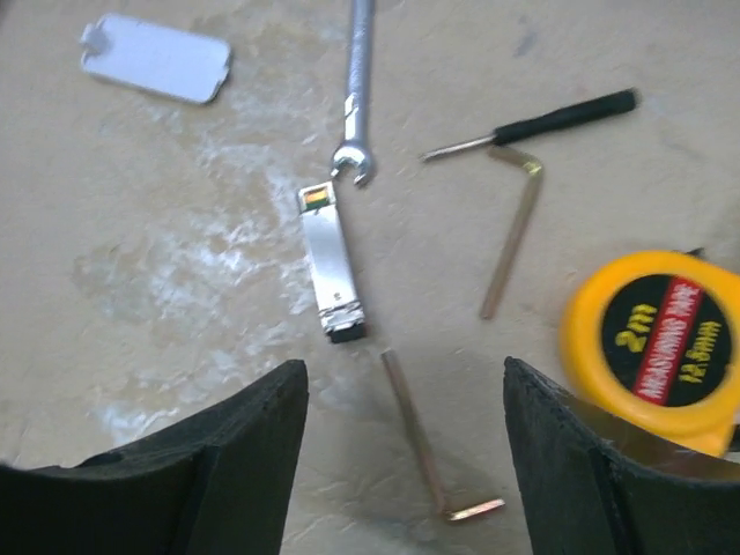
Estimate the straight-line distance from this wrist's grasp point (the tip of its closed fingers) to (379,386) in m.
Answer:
0.030

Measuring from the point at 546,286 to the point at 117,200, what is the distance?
167 millimetres

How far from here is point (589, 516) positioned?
7.6 centimetres

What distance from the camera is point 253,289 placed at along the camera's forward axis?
189 mm

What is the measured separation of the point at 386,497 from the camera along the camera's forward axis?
0.168 meters

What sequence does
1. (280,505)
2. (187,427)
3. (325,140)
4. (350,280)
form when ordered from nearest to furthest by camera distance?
(187,427)
(280,505)
(350,280)
(325,140)

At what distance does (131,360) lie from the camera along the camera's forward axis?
19.2 centimetres

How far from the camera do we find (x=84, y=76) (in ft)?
0.714

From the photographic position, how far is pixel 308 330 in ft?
0.600

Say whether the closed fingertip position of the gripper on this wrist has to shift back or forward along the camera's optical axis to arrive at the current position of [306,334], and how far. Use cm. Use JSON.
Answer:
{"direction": "forward", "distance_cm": 3.5}

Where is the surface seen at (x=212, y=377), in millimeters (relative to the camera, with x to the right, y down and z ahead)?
(-57, 36, 186)

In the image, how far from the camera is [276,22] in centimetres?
20.8

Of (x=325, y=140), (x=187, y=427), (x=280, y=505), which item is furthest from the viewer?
(x=325, y=140)

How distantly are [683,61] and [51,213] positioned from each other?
0.250 meters

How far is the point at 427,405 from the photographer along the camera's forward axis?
17.1cm

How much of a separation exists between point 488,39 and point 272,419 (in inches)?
6.33

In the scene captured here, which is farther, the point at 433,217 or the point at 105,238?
the point at 105,238

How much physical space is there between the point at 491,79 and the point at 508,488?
14.8 centimetres

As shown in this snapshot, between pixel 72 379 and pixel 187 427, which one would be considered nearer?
pixel 187 427

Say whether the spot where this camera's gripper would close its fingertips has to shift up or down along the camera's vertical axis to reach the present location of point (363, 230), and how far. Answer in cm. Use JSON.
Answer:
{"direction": "up", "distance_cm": 4.5}

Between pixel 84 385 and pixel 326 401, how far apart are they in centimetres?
9.2

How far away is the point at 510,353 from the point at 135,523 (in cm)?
13.4

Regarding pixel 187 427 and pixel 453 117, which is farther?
pixel 453 117

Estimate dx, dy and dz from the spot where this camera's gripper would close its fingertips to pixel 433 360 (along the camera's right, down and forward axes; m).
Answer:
(0.012, 0.001, 0.026)

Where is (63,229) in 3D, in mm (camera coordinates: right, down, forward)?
(-120, -19, 206)

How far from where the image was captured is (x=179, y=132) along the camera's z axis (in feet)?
0.674

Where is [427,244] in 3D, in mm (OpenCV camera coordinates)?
(21, -12, 181)
